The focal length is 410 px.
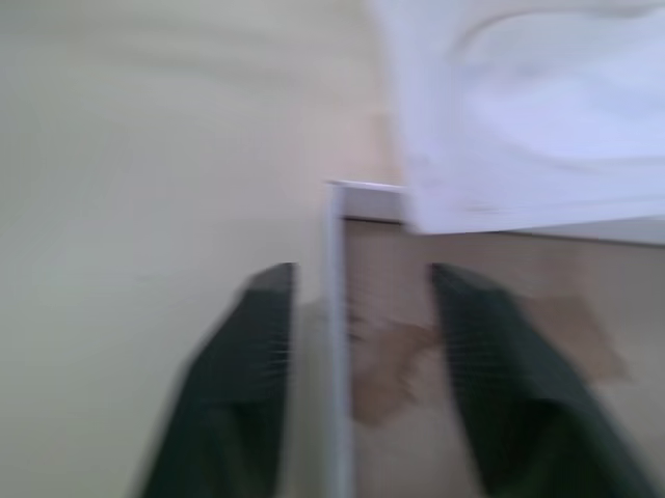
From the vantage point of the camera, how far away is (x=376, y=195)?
0.119 meters

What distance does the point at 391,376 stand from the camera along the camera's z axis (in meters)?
0.102

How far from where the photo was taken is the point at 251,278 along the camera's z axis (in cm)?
8.7

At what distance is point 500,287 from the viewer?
0.084 meters
